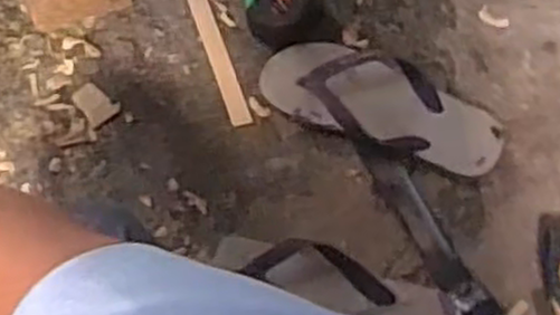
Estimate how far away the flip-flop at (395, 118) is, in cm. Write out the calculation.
Edge pixels: (265, 62), (503, 144)
Physical span ~ 27.3 cm
Span in the image = sqrt((503 - 265)**2 + (144 - 62)**2) = 252 px
Focal length ~ 840 px
Distance from the camera = focal length * physical span / span in the image = 840 * 27.3 / 252 = 91.0 cm
